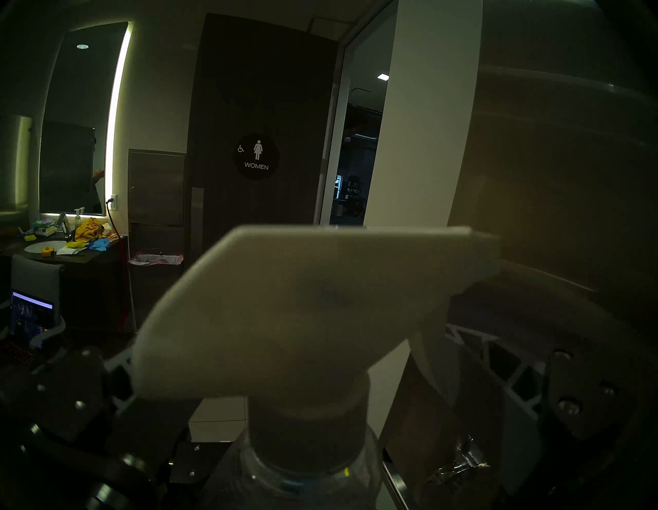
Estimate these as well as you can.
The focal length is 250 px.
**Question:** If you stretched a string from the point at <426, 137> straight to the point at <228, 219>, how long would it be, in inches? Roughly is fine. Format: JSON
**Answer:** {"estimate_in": 61}

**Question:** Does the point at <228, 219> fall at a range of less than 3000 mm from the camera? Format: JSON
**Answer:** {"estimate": true}

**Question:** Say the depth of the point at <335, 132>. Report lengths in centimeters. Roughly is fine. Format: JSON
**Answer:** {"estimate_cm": 178}

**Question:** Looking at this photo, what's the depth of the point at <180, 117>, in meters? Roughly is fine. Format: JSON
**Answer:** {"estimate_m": 1.54}

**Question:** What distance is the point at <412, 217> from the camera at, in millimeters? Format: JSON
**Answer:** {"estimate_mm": 393}

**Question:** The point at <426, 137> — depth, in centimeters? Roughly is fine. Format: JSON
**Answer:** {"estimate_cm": 37}

